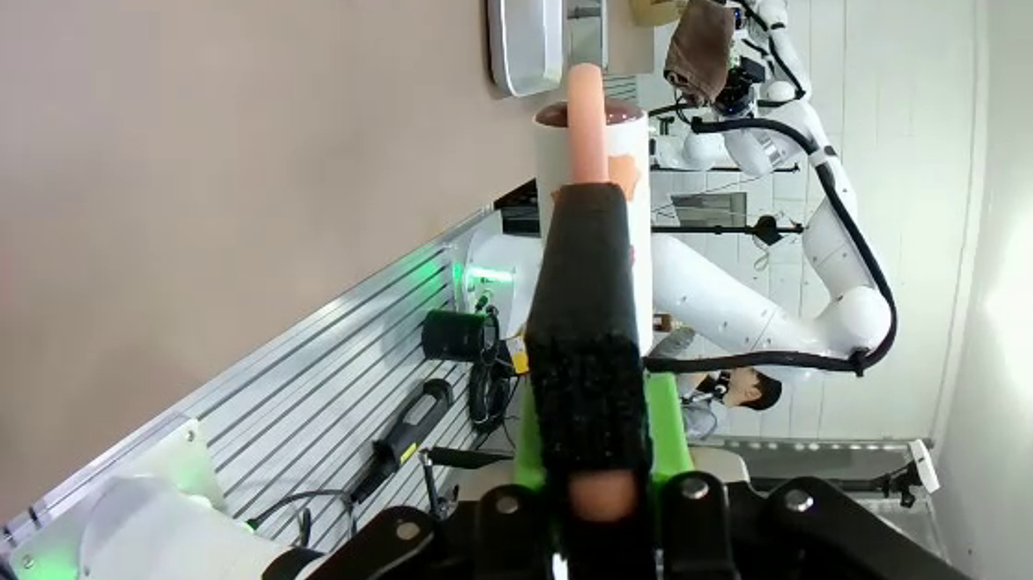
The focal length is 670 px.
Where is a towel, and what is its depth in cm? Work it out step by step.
Pixel: (695, 61)
Edges: (670, 42), (729, 59)
Apparent size = √((729 − 670)² + (59 − 42)²) = 61 px
Physical size ≈ 9.3 cm
Depth = focal length × physical size ÷ apparent size = 670 × 9.3 ÷ 61 = 102.1 cm
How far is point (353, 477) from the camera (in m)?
0.779
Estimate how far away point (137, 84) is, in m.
0.307
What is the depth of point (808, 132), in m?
1.203
